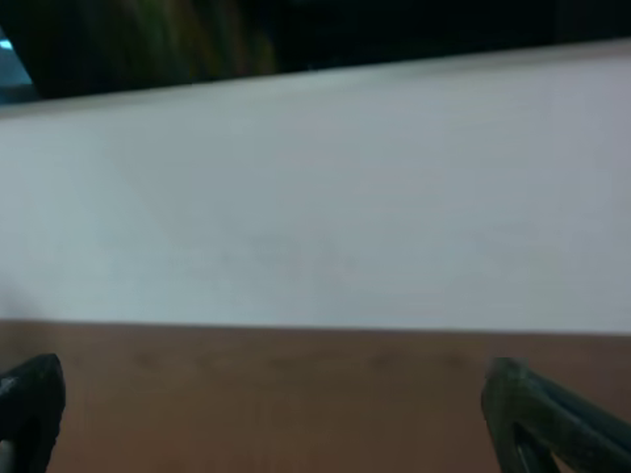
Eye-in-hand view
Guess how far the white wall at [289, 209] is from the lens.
about 61cm
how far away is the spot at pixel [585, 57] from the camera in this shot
about 52cm
